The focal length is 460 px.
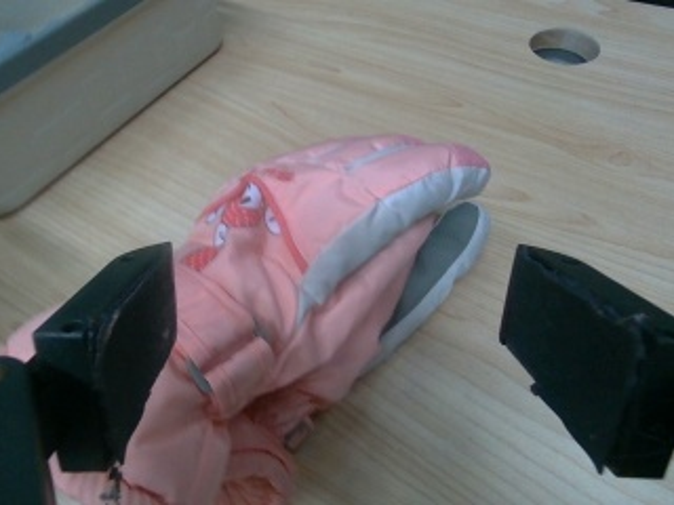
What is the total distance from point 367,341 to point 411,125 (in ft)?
0.612

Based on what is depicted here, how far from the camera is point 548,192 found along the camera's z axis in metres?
0.285

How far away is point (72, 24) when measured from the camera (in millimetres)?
253

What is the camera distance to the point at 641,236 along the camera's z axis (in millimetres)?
266

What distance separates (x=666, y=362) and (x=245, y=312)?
0.112 meters

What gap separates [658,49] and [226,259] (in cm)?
37.6

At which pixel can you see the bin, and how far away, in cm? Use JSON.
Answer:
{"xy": [60, 95], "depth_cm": 27.0}

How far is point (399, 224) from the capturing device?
0.576ft

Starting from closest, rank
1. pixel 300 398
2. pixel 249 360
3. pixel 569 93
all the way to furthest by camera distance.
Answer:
pixel 249 360 → pixel 300 398 → pixel 569 93

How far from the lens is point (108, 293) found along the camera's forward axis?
0.241 feet

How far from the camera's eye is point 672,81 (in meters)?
0.342

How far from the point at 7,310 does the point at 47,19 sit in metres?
0.311

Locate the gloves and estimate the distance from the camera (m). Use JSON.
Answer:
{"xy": [323, 232], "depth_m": 0.166}

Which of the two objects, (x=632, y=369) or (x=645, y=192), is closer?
(x=632, y=369)

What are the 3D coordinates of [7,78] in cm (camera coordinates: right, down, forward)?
(-18.2, -9.6, 23.4)

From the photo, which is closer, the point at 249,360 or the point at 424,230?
the point at 249,360

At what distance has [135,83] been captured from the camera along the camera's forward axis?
1.041 ft

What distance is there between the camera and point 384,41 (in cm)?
38.3

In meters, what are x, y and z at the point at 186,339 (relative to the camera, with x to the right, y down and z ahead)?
(-0.046, 0.027, 0.136)
